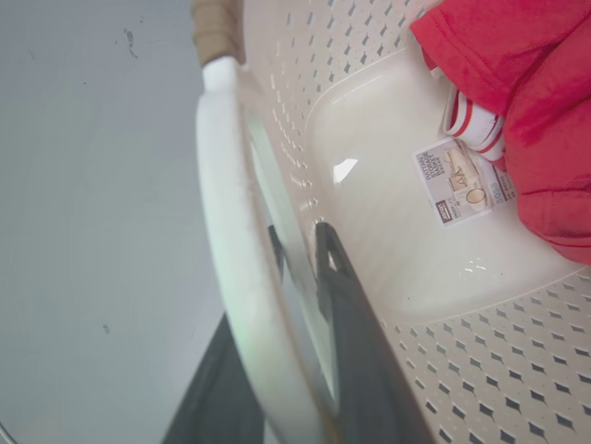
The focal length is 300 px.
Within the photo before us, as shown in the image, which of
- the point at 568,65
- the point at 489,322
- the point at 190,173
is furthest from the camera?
the point at 190,173

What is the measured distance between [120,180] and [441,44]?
43.3 centimetres

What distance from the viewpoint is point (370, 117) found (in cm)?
27.2

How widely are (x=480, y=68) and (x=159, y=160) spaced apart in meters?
0.398

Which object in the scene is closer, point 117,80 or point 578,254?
point 578,254

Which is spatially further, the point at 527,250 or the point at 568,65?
the point at 527,250

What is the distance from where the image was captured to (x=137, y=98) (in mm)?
424

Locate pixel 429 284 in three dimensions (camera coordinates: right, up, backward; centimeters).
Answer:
(12.1, -5.6, -26.8)

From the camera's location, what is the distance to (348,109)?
0.275 metres

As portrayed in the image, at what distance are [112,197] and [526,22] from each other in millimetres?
500

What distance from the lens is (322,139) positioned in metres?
0.273

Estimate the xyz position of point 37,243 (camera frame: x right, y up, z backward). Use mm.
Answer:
(-389, -32, -457)

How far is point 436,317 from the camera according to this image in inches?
10.25

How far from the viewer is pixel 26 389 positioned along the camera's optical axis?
455 mm

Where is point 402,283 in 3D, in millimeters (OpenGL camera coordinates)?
(97, -56, -272)

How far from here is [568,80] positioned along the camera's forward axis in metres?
0.172

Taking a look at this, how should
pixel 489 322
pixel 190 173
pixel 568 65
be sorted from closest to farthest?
1. pixel 568 65
2. pixel 489 322
3. pixel 190 173

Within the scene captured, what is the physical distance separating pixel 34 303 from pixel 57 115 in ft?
0.887

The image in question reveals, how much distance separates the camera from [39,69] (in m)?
0.431

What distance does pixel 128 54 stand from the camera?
417 millimetres

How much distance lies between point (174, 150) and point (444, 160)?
349 mm

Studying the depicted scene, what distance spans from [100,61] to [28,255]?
1.010 ft
